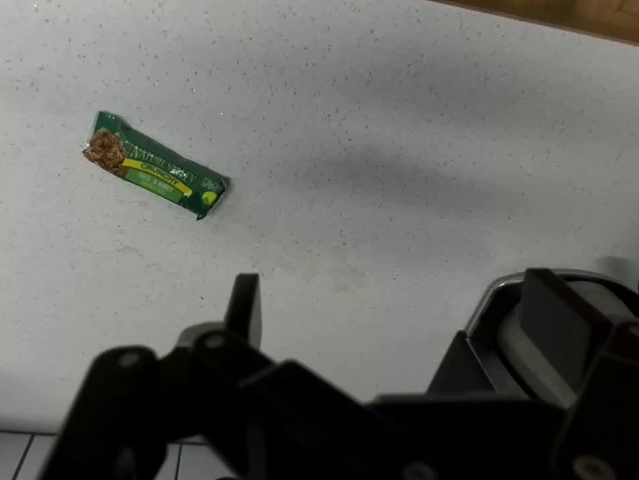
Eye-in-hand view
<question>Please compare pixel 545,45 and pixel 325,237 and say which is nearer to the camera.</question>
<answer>Pixel 545,45</answer>
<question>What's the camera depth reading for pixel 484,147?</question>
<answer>48.4cm</answer>
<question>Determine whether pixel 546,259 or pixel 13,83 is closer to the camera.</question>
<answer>Pixel 13,83</answer>
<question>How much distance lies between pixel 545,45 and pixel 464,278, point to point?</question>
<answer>26.1cm</answer>
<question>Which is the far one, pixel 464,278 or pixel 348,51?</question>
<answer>Pixel 464,278</answer>
